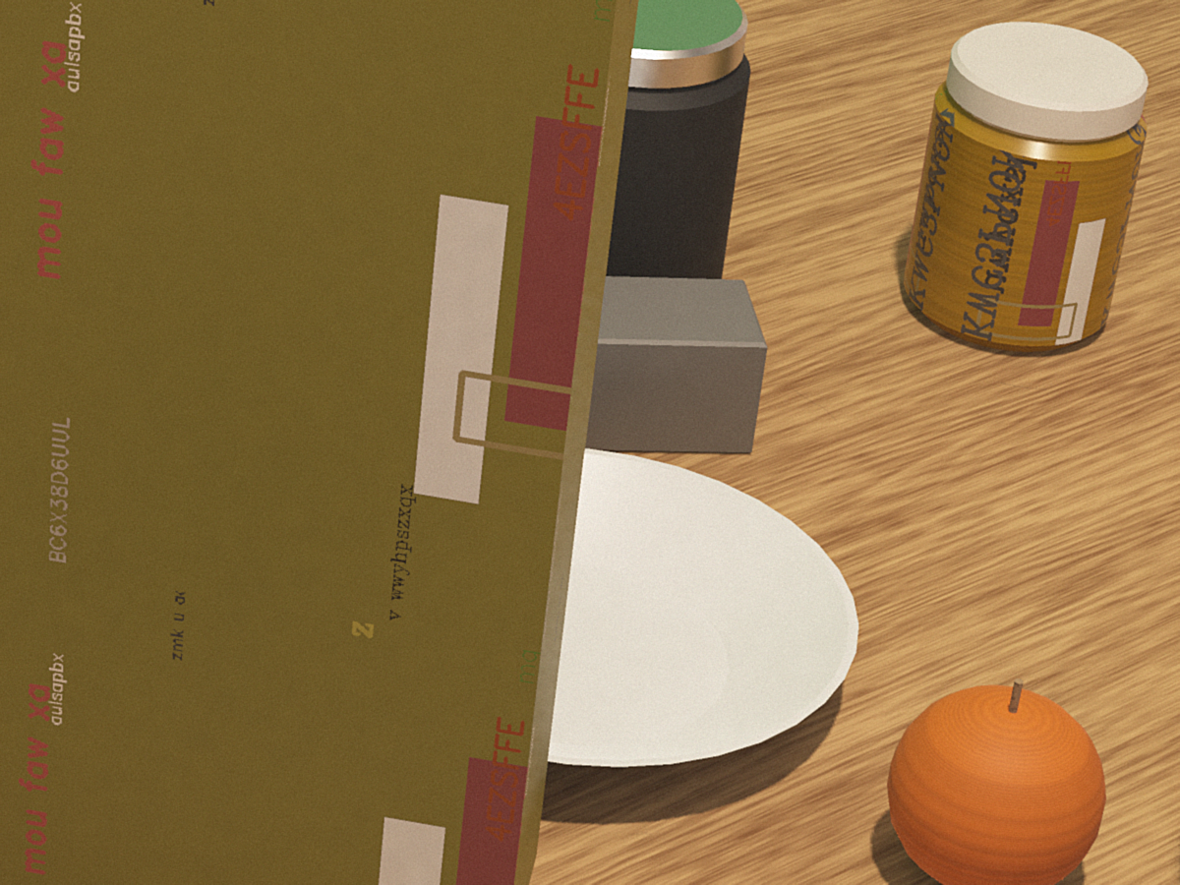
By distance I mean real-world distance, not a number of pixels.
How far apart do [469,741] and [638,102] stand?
1.171 feet

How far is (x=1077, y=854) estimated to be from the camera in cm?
95.1

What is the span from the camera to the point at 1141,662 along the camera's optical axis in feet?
3.546

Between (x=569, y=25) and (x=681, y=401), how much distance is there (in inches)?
15.25

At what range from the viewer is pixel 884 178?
4.442 ft

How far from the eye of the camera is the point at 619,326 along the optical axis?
44.90 inches

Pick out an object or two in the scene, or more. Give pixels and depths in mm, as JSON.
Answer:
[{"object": "jar", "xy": [1027, 186], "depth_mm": 1203}]

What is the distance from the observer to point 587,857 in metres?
0.968

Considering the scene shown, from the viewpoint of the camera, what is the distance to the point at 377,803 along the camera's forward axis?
0.891 meters

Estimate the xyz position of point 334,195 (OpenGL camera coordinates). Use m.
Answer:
(-0.060, 0.058, -0.802)

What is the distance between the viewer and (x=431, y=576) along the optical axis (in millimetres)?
853

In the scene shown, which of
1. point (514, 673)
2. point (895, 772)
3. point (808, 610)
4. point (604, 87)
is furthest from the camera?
point (808, 610)

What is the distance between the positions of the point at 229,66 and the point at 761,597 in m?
0.339

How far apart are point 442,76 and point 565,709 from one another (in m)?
0.290

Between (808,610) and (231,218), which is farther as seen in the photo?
(808,610)

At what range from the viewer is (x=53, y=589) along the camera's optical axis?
87.1cm

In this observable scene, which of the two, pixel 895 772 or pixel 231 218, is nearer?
pixel 231 218

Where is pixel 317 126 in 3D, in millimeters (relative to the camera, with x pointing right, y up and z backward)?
(-63, 73, -794)
